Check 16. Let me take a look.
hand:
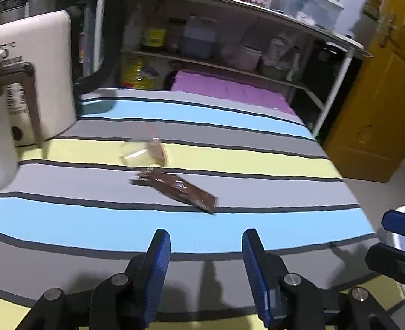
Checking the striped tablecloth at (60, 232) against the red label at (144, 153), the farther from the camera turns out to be the red label.
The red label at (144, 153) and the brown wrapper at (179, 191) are 78 millimeters apart.
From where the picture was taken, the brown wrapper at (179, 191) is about 217 millimeters away.
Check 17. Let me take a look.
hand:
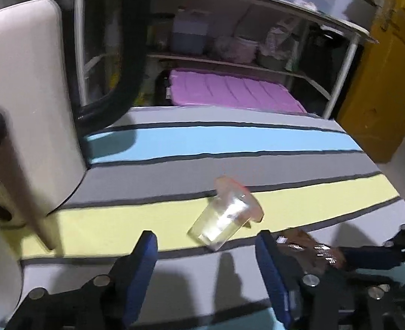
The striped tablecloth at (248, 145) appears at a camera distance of 264 millimeters.
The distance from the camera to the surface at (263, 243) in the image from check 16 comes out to 204 millimeters.
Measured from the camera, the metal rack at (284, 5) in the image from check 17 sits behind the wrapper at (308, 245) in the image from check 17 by 480 millimeters.
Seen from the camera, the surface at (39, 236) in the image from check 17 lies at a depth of 105 millimeters.
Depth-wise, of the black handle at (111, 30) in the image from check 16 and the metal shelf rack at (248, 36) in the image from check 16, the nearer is the black handle.
